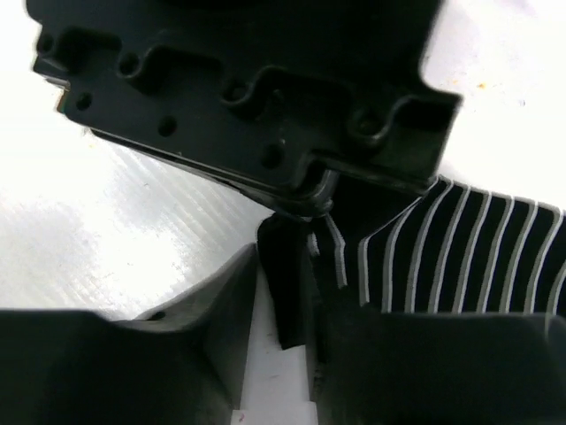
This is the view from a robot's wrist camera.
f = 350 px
**Question:** Find the distance between pixel 471,184 and the camera. Answer in a sentence.
**Answer:** The depth is 16.4 centimetres.

**Question:** distance camera pixel 10,162
Tell me briefly.
**Answer:** 14.8 centimetres or so.

**Question:** How far into the scene is pixel 66,82, counting from the camera? Tell me briefly.
**Answer:** Around 7.1 centimetres.

**Question:** Depth reading at pixel 43,136? Tell me briefly.
**Answer:** 15.0 centimetres or so.

**Question:** Pixel 108,411 and pixel 42,263: how much farther off is the second one? Answer in a sentence.
**Answer:** I'd say 10.7 centimetres.

**Question:** Camera distance of pixel 27,146? Tell me briefly.
**Answer:** Somewhere near 14.9 centimetres.

